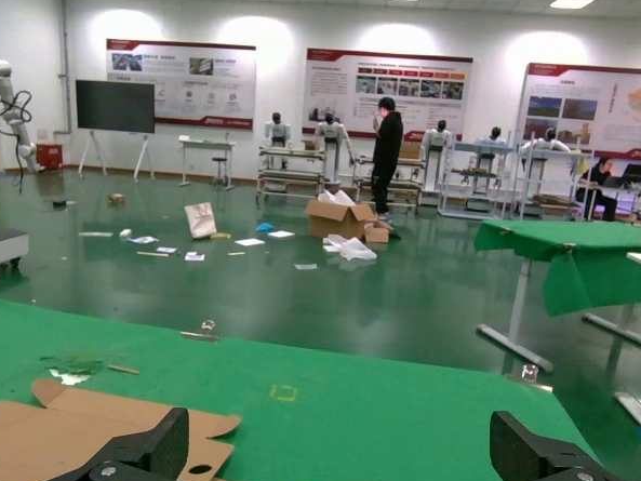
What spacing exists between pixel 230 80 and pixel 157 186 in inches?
76.58

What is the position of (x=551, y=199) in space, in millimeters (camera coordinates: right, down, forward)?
(2866, -509, 5253)

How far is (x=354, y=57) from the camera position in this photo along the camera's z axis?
239.84 inches

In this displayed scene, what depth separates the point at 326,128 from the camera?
20.439 feet

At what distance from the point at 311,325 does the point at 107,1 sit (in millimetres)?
6237

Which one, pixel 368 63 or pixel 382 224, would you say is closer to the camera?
pixel 382 224

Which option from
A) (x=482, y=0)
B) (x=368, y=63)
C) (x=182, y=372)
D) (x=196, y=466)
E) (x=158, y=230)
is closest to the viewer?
(x=196, y=466)

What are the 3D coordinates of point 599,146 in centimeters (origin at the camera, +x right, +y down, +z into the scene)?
(381.2, -128.6, 578.0)

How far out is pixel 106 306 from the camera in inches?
100.56

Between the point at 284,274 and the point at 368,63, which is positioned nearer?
the point at 284,274

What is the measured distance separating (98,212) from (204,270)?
6.955ft

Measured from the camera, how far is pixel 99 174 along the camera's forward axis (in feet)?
21.96

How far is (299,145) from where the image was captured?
6522mm

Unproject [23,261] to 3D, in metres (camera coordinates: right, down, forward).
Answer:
(-2.238, 0.155, 3.127)

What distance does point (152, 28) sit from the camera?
622.5cm

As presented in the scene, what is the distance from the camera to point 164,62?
6.34 m

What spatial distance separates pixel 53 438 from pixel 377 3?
6.43 m

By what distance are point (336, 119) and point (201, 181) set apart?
2.35m

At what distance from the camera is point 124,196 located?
17.823 ft

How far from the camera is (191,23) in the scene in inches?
243.18

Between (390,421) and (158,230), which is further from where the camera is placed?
(158,230)

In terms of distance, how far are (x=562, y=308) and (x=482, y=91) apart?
475.8cm

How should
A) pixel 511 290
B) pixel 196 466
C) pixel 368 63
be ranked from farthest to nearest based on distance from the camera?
pixel 368 63 → pixel 511 290 → pixel 196 466
